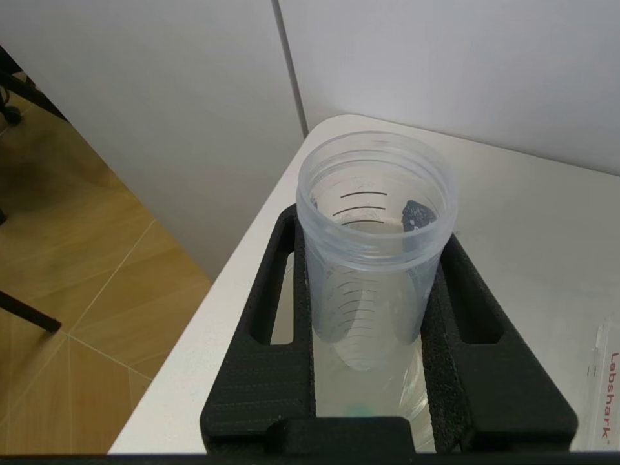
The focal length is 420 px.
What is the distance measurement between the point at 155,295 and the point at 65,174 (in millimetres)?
641

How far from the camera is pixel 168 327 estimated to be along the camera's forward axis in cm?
107.7

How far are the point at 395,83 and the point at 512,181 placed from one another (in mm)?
99

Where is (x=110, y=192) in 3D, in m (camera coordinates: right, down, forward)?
(-0.642, -0.130, 1.359)

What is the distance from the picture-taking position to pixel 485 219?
25.0 cm

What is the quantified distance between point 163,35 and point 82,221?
114.3 cm

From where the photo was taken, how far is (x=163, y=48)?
1.212ft

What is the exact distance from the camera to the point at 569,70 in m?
0.21

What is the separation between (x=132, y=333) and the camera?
1.09m

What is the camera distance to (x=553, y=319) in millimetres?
214

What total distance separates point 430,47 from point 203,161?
361mm

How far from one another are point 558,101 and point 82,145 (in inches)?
63.23

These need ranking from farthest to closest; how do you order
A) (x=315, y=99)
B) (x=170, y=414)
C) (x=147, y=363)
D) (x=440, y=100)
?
1. (x=147, y=363)
2. (x=315, y=99)
3. (x=440, y=100)
4. (x=170, y=414)

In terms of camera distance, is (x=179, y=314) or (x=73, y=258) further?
(x=73, y=258)

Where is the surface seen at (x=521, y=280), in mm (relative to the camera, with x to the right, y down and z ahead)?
(118, 27, 227)

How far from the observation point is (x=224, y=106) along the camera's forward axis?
15.94 inches

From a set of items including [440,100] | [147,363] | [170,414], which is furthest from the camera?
[147,363]

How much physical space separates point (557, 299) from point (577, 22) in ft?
0.45

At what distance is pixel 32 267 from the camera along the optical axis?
1.27 m

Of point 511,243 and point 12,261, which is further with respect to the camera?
point 12,261

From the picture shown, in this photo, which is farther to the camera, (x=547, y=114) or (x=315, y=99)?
(x=315, y=99)

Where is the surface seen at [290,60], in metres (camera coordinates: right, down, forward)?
(-0.014, -0.128, 0.310)

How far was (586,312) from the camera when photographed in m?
0.21
